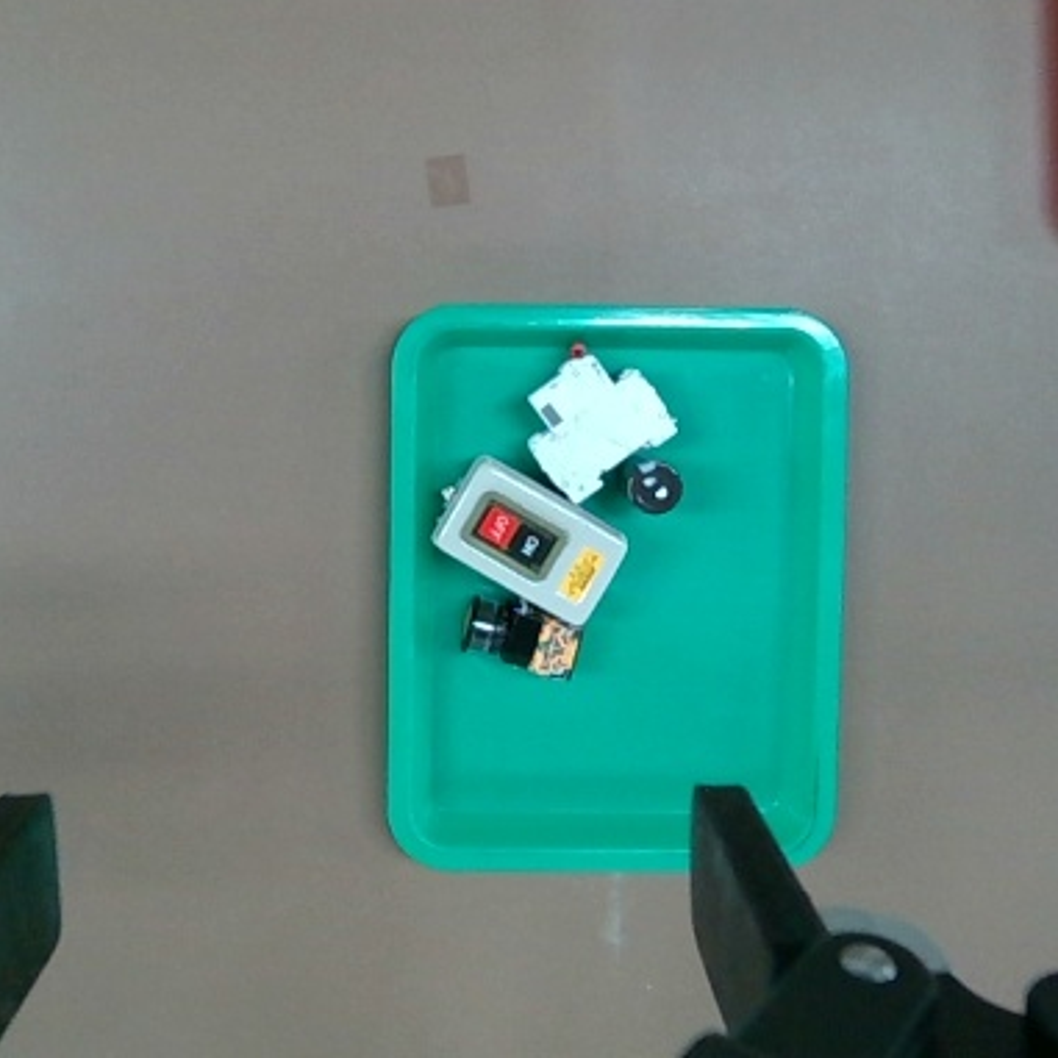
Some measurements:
> Would the green tray make it through a 64 cm-wide passage?
Yes
